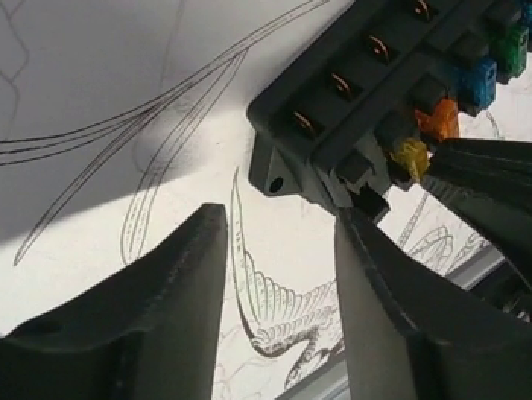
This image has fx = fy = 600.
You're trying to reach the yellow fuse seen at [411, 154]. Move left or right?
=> right
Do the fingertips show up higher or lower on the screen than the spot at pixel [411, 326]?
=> higher
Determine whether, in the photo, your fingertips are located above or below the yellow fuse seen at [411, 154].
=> below
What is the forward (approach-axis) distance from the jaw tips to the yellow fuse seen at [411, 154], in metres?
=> roughly 0.018 m
